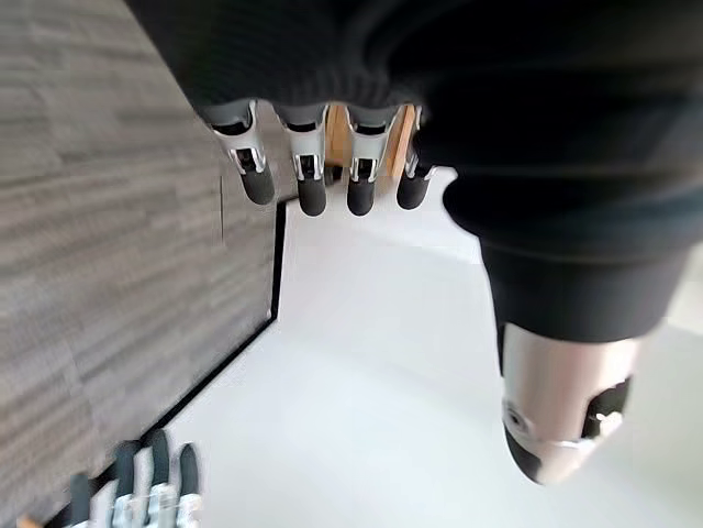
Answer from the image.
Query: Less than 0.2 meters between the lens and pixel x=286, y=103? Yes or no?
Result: yes
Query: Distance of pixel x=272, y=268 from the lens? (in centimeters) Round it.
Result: Its depth is about 150 centimeters.
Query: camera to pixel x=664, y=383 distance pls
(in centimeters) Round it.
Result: 116 centimeters from the camera.
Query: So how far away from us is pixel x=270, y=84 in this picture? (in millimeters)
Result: Looks like 76 millimeters.
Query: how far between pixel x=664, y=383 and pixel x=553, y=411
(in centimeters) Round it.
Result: Around 147 centimeters, point to point.
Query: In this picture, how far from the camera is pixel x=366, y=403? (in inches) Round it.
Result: Depth: 53 inches.
